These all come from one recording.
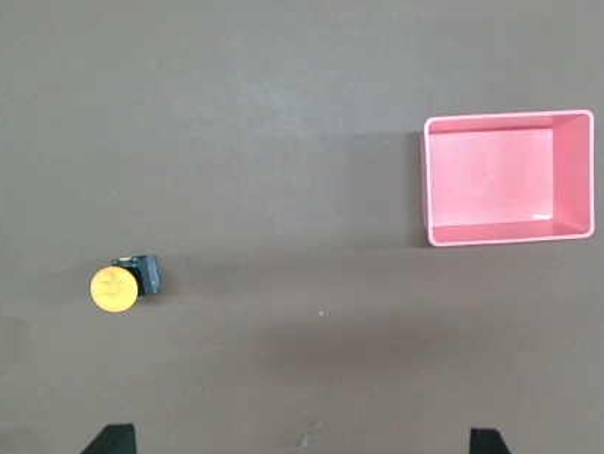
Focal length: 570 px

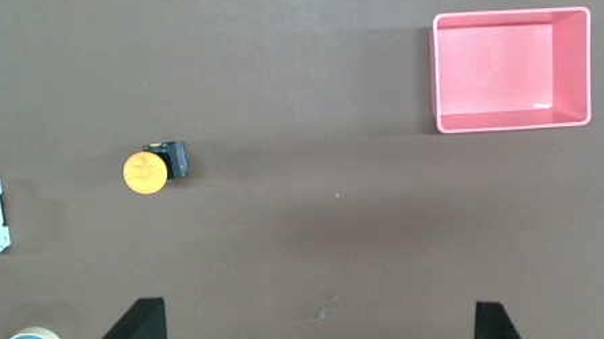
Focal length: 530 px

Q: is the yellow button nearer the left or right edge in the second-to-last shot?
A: Left
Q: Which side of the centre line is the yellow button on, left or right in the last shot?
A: Left
